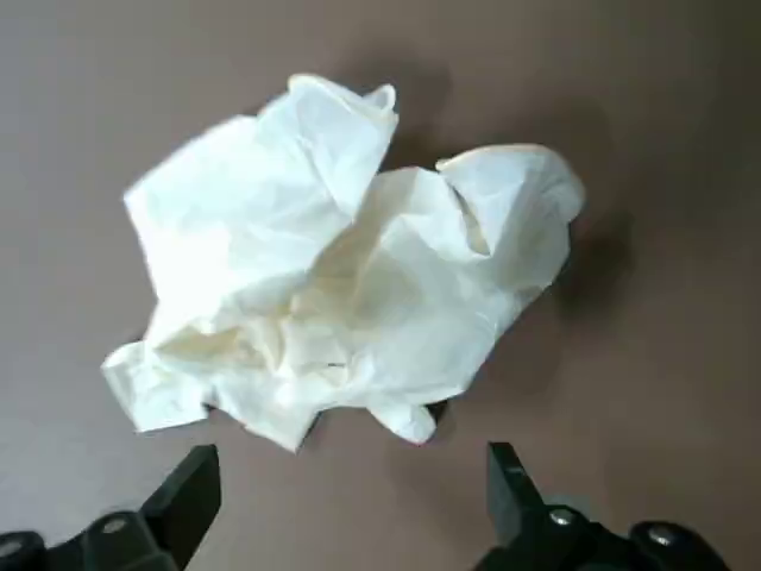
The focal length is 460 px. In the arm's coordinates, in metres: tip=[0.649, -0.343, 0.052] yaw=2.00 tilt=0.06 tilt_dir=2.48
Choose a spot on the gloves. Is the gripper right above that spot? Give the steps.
Gloves: pixel (345, 297)
Spot straight below the gripper: (357, 412)
Error right in the image ≈ -0.003 m
Error up in the image ≈ 0.048 m
Image right, in the arm's axes = (cos(yaw), sin(yaw)) = (cos(2.00), sin(2.00)) = (-0.416, 0.909)
Image up, in the arm's axes = (-sin(yaw), cos(yaw)) = (-0.909, -0.416)
Move = error right * image right + error up * image up = -0.003 * (-0.416, 0.909) + 0.048 * (-0.909, -0.416) = (-0.042, -0.023) m
New position = tip + move = (0.649, -0.343) + (-0.042, -0.023) = (0.607, -0.366) m
Distance to move = sqrt((-0.042)^2 + (-0.023)^2) = 0.048 m
Lined up (within 0.02 m)? 0.048 >= 0.02, so no
